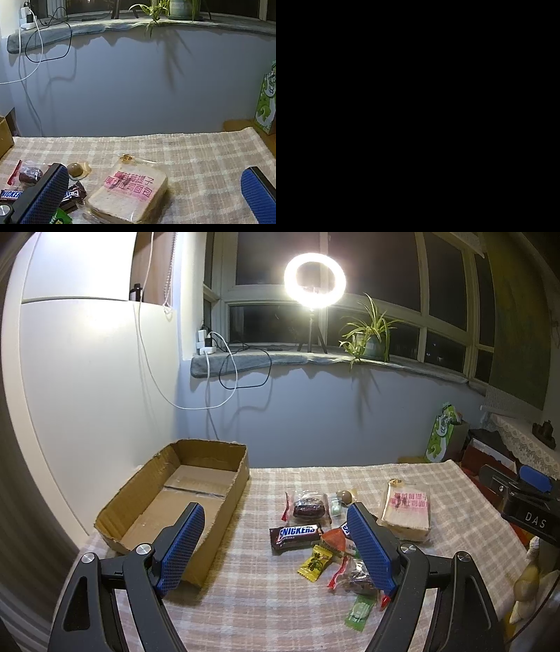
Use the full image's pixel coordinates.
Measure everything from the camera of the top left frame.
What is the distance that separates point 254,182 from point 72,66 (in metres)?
0.79

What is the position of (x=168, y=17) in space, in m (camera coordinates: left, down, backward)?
(-0.107, -0.348, -0.709)

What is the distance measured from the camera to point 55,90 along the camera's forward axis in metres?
0.82

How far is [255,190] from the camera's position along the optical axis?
0.09 meters

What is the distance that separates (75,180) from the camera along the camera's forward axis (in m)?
0.33

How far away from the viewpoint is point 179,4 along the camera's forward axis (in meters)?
0.67

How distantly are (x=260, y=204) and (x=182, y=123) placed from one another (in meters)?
0.83

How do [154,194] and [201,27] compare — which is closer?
[154,194]

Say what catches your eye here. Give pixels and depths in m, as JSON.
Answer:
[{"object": "green bag", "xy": [273, 103], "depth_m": 0.738}]

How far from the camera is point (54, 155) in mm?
384

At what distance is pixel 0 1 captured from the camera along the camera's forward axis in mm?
642

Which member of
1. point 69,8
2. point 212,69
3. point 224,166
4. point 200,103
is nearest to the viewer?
point 224,166

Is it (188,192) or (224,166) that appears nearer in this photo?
(188,192)

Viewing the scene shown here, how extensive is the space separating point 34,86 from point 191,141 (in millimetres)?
705

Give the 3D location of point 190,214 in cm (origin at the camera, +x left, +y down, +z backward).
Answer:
(-7.1, 14.5, -26.3)

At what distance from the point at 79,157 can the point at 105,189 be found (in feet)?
0.40

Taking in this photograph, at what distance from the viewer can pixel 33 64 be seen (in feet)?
2.51

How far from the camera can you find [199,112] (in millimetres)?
881
